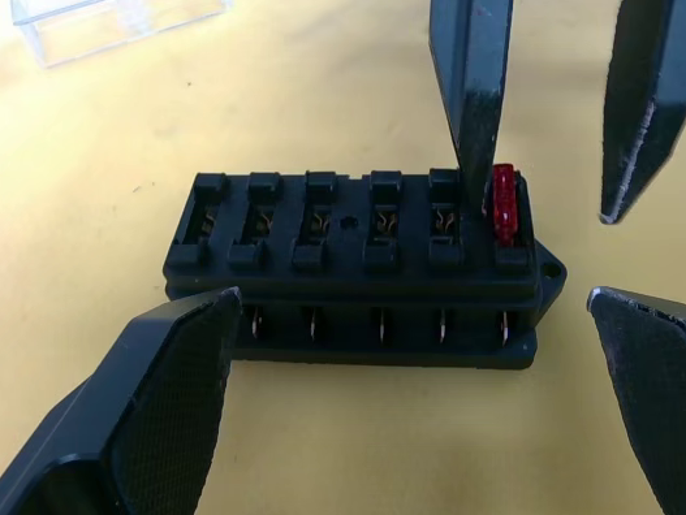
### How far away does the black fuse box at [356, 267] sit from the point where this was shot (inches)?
Approx. 5 inches

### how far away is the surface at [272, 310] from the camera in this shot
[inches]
Approx. 5 inches

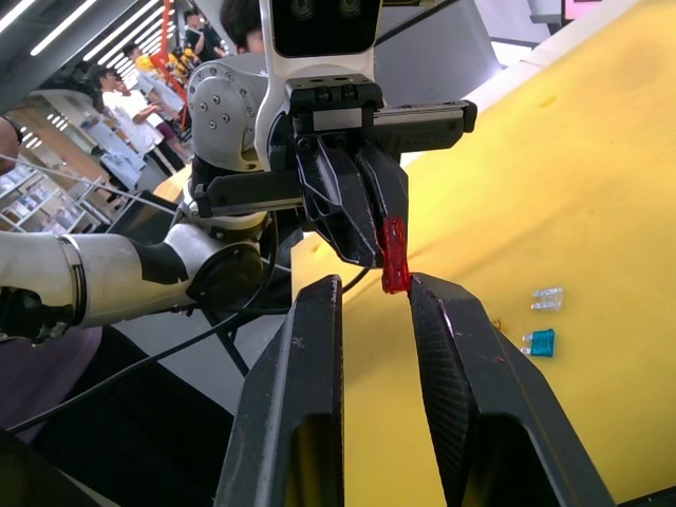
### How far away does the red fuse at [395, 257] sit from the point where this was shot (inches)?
Approx. 4 inches

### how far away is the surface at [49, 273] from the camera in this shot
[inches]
Approx. 10 inches

